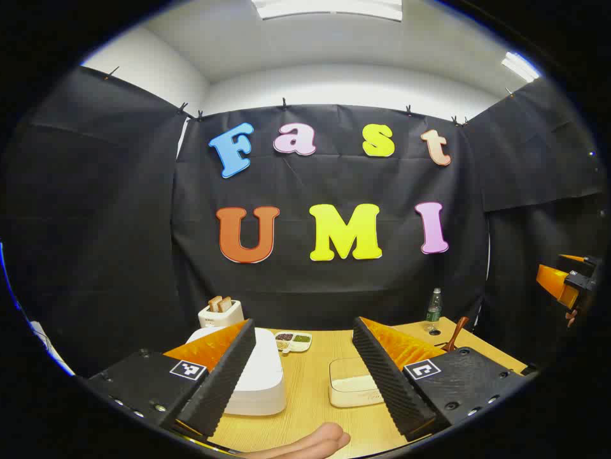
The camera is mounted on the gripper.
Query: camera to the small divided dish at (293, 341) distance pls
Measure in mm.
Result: Approx. 648 mm.
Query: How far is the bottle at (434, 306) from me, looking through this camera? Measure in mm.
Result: Approx. 604 mm.
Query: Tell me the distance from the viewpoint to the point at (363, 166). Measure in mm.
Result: Approx. 900 mm.
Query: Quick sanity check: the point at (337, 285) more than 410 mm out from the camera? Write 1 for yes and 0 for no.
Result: 1
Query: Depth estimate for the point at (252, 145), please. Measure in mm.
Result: Approx. 925 mm.
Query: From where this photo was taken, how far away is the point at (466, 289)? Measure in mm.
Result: Approx. 734 mm.
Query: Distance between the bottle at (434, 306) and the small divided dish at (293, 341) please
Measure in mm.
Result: Approx. 554 mm.
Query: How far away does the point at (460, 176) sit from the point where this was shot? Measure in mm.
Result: Approx. 849 mm.
